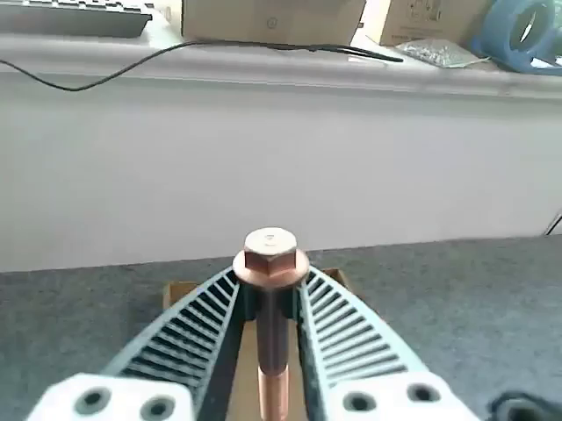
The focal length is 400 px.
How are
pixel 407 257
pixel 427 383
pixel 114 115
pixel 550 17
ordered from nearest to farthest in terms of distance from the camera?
pixel 427 383 < pixel 114 115 < pixel 550 17 < pixel 407 257

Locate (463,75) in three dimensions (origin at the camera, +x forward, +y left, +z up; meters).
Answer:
(0.401, -0.189, 0.130)

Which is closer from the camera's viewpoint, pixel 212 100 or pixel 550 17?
pixel 212 100

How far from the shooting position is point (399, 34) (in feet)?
1.315

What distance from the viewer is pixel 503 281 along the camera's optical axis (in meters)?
0.560

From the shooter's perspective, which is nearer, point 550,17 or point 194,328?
point 194,328

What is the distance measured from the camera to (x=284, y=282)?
0.107 meters

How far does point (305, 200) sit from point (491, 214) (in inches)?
12.25

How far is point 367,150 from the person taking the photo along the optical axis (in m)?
0.477

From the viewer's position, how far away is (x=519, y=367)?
0.443 m

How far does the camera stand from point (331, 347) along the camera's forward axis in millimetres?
87

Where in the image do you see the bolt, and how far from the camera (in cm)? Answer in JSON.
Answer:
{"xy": [273, 263], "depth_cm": 10.7}

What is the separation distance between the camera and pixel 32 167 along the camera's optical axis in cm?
37.2

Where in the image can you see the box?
(178, 293)

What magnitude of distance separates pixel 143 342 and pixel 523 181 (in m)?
0.636

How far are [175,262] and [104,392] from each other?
417mm

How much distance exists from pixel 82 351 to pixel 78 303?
0.058 meters

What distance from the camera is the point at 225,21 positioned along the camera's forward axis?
259mm

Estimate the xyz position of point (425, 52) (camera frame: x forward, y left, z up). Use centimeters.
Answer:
(39.3, -14.8, 15.1)
